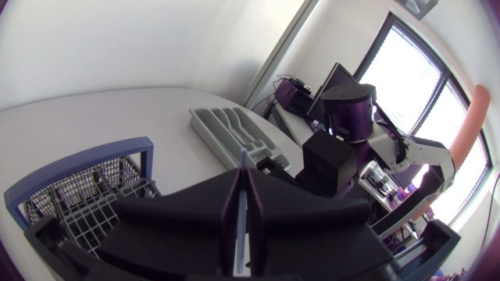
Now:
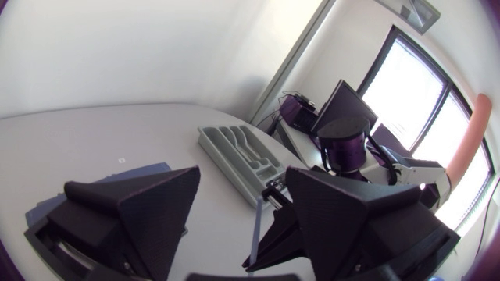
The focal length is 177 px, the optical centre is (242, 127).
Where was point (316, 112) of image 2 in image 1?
[311, 95]
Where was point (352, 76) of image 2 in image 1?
[348, 61]
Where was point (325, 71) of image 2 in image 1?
[320, 55]
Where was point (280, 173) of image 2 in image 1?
[276, 156]
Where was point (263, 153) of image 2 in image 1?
[258, 135]
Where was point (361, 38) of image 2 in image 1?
[356, 23]
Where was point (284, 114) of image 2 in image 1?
[279, 98]
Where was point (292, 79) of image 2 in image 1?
[286, 62]
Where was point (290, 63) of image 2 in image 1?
[283, 45]
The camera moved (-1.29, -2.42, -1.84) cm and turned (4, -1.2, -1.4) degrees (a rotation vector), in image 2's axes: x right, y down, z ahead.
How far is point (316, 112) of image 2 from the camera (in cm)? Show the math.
Match in image 1: (311, 95)
Lens distortion: small
Corrected for the turn = (311, 95) rotated by (-4, 1.2, 1.4) degrees = (315, 109)
Disparity in y = 109 - 112 = -3 px, too small to triangulate
Depth ≈ 142.7 cm
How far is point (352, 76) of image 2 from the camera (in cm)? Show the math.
Match in image 1: (348, 61)
Lens distortion: too large to triangulate
Depth ≈ 184.4 cm
